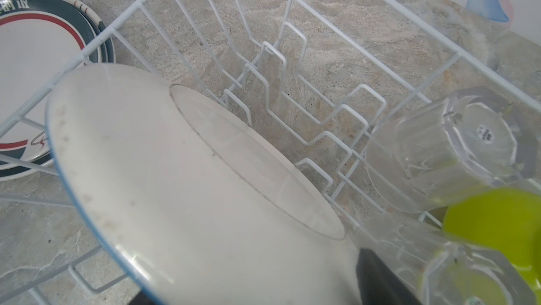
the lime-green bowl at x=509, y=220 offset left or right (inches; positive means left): -7
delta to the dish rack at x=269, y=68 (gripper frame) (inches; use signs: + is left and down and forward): 0, -1, 9
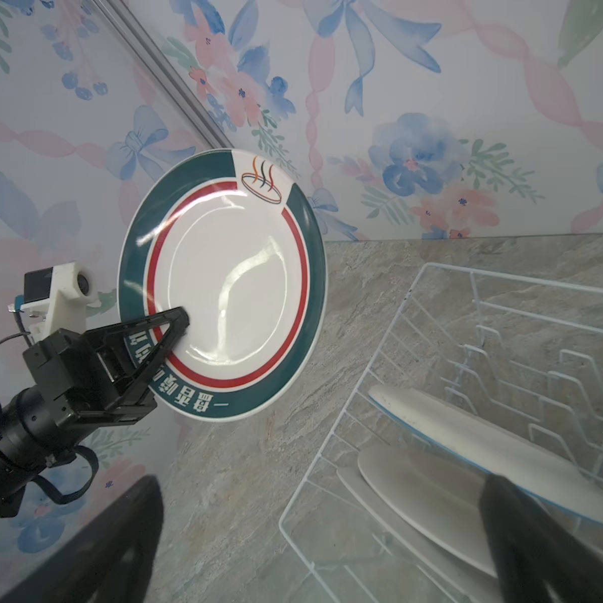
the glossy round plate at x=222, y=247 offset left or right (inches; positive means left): 3
